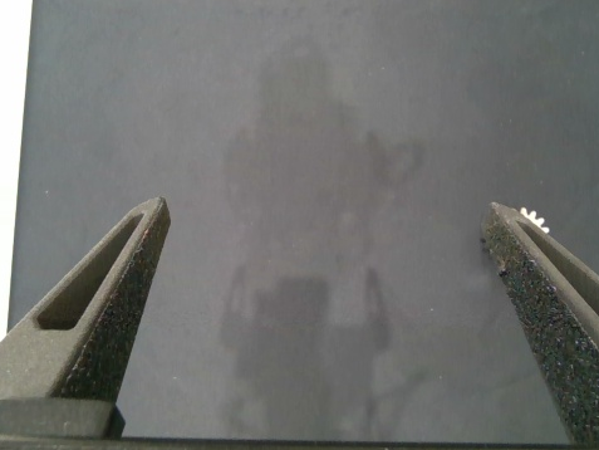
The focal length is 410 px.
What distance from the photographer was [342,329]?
13.15 inches

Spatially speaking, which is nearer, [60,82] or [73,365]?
[73,365]

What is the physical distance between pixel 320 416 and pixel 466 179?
0.753 ft

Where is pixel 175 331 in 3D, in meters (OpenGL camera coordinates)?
(-0.103, -0.088, -0.336)

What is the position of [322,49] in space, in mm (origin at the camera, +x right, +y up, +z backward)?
(20, 155, -359)

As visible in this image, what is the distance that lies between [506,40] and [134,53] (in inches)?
12.96

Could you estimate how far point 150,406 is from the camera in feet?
1.081

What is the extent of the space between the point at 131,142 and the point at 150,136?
17mm

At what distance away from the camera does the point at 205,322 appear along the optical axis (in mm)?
336

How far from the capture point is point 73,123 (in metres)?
0.353

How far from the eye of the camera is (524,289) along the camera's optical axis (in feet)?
0.339

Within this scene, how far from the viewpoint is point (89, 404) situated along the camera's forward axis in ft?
0.200

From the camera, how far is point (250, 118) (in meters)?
0.353

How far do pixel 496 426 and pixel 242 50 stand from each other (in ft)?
1.240

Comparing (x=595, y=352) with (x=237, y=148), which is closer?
(x=595, y=352)

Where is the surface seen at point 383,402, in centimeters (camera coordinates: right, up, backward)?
(6.7, -14.3, -32.7)

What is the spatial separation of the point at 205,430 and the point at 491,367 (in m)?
0.236

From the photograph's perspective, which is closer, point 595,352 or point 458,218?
point 595,352

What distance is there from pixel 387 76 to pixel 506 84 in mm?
103

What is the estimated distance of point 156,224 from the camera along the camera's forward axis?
0.111 m

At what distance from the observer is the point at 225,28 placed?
362 mm
